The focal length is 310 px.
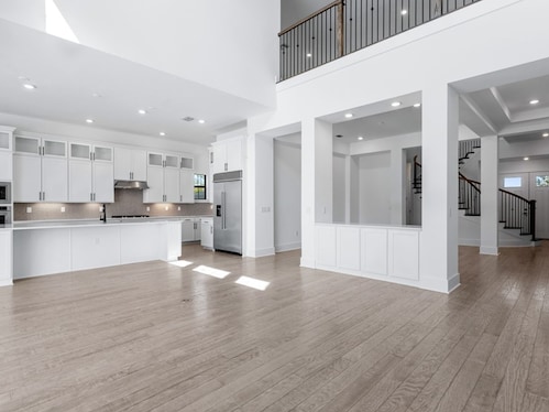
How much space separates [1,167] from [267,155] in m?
5.63

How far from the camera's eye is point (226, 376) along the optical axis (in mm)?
2118

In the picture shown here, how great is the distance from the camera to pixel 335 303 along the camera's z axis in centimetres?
370

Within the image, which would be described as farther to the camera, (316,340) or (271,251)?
(271,251)

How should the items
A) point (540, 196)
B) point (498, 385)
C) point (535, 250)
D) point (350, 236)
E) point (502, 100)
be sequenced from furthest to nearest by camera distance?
point (540, 196), point (535, 250), point (502, 100), point (350, 236), point (498, 385)

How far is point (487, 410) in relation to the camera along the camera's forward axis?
1763 mm

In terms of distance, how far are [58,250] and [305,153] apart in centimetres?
478

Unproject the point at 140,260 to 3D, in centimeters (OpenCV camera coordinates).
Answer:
(-281, 114, 636)

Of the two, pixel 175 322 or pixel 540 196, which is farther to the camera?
pixel 540 196

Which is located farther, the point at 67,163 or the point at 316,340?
the point at 67,163

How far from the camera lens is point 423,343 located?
8.63 ft

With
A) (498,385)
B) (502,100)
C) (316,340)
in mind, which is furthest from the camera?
(502,100)

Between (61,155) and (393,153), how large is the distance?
29.4 ft

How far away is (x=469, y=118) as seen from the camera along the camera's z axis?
6.23 metres

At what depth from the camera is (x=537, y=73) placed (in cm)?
381

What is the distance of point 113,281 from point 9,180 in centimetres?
390

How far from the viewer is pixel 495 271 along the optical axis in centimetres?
548

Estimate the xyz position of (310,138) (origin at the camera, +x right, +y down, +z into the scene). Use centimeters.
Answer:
(68, -129, 584)

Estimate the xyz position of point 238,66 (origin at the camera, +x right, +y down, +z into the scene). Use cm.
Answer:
(-67, -255, 565)

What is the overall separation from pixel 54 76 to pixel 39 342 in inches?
154

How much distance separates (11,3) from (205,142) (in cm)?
669

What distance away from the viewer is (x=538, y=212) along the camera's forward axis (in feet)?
34.1

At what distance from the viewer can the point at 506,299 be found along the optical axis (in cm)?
388
